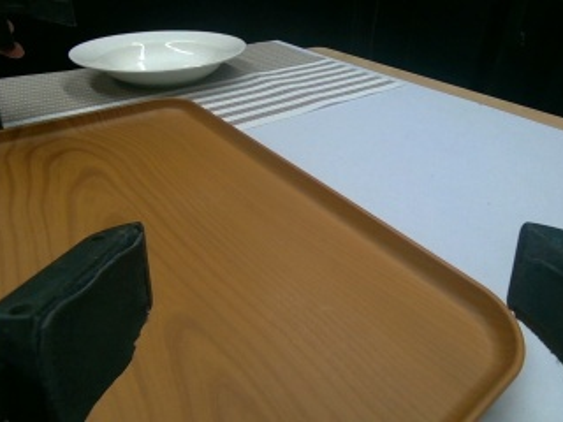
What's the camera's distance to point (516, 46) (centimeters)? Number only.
106.4
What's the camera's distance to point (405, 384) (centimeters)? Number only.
15.4
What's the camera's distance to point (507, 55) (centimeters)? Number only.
108.3
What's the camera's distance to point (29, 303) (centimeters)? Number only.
5.5
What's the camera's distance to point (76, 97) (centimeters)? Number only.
43.7
